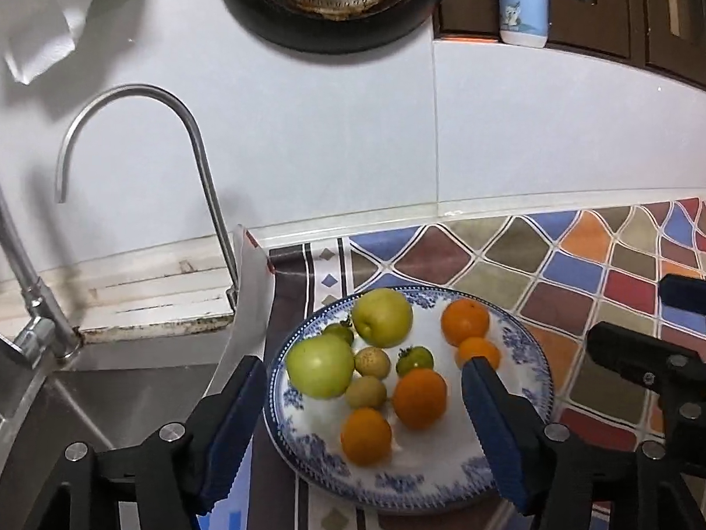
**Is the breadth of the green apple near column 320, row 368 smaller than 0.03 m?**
No

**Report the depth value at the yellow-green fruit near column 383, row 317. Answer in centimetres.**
27.9 cm

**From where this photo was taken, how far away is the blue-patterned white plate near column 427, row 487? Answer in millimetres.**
184 mm

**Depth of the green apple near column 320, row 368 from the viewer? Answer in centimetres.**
23.9 cm

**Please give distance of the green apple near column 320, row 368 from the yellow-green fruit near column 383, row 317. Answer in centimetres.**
6.7 cm

